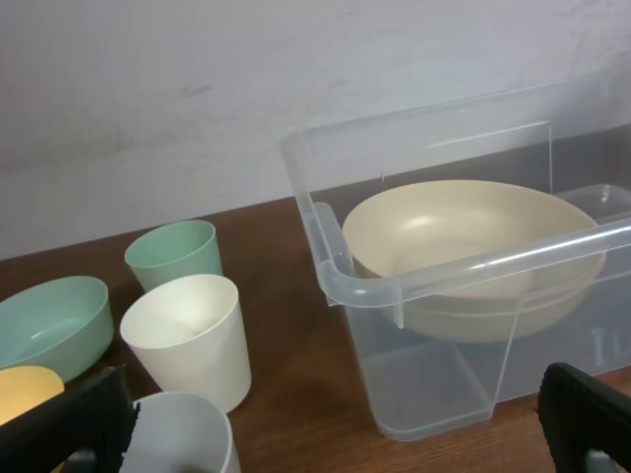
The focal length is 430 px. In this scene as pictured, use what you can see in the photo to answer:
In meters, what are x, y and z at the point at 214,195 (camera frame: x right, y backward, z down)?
(-0.142, -0.617, -0.059)

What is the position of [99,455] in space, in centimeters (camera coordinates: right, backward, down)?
(-4.2, -8.6, 4.3)

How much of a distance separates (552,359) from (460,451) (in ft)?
0.262

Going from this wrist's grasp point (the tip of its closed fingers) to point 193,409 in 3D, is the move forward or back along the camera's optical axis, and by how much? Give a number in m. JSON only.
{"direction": "forward", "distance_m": 0.127}

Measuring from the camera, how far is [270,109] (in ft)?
1.878

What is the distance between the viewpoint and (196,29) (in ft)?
1.695

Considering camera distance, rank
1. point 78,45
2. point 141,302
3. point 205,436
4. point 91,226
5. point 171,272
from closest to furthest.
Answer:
point 205,436 → point 141,302 → point 171,272 → point 78,45 → point 91,226

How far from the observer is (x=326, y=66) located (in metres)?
0.557

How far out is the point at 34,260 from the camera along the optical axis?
1.952 feet

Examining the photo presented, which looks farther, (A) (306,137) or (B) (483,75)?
(B) (483,75)

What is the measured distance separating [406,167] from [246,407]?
27.6cm

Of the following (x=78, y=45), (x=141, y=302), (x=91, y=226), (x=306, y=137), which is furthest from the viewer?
(x=91, y=226)

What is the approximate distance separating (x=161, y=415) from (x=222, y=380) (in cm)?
6.6

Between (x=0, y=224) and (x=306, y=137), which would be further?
(x=0, y=224)

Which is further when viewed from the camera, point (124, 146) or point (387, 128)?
point (124, 146)

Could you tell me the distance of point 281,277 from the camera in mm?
453

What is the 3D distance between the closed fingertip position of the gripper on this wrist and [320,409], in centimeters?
22.2

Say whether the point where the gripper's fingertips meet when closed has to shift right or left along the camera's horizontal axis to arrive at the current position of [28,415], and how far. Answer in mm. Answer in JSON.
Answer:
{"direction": "left", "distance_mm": 52}

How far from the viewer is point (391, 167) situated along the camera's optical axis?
1.435 feet

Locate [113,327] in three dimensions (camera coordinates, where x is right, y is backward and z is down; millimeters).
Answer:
(-188, -407, 85)

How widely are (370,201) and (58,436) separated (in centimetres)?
34.1

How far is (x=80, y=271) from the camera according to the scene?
1.793ft

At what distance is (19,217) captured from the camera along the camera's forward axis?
592 millimetres

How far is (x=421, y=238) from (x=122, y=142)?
1.324 feet

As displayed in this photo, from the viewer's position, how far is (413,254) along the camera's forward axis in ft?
1.299

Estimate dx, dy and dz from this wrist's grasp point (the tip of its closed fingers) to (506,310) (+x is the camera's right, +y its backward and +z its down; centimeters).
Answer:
(9.4, -11.8, 0.4)

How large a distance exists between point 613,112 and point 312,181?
341 millimetres
